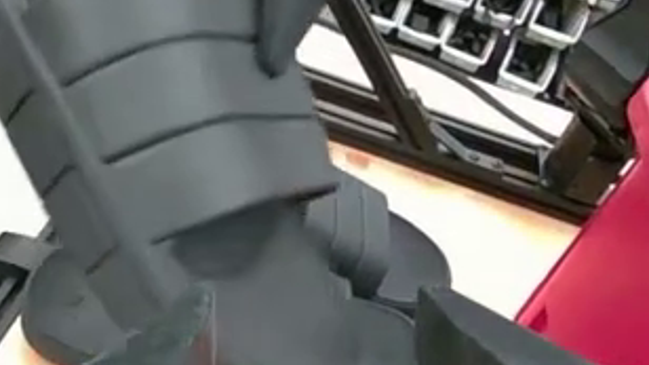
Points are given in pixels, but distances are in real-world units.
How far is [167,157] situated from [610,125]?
432 mm

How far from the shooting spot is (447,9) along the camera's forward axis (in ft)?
7.189

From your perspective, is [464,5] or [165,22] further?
[464,5]

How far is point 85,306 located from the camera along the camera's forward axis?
384mm

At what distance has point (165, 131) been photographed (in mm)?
209

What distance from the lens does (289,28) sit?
0.222 m

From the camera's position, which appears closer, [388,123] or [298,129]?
[298,129]

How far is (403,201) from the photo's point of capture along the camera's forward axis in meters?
0.570

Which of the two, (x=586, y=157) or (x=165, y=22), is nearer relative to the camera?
(x=165, y=22)

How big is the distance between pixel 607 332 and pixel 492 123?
33.4 centimetres

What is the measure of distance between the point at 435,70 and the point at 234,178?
542 mm

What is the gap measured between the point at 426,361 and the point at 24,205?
155.1 cm

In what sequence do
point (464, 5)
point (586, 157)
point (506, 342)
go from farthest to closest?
point (464, 5) → point (586, 157) → point (506, 342)

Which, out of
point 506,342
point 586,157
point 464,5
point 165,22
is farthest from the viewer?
point 464,5

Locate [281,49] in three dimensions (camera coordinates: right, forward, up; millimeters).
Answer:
(-15, 223, 43)

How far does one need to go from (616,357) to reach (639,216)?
0.076m

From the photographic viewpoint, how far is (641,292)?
0.350 m

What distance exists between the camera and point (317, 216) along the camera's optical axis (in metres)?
0.439

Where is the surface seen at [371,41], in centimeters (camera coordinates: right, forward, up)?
(3.5, 53.8, 10.9)

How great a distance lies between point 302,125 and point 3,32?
10.4 centimetres

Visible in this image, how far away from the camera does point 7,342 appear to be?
0.374m

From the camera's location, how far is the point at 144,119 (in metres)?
0.208

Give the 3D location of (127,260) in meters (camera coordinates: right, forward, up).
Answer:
(-0.063, 0.213, -0.025)
